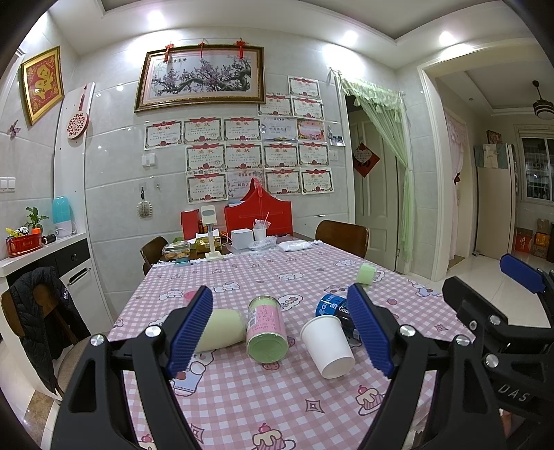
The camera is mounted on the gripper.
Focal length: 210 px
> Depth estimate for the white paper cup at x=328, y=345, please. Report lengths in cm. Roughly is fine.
27
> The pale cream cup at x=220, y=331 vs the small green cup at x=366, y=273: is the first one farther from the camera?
No
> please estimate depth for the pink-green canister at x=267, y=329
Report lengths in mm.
304
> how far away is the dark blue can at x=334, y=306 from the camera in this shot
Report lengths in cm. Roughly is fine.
37
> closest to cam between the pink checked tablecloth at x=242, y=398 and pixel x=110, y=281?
pink checked tablecloth at x=242, y=398
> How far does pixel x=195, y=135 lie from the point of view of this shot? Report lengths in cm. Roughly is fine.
127
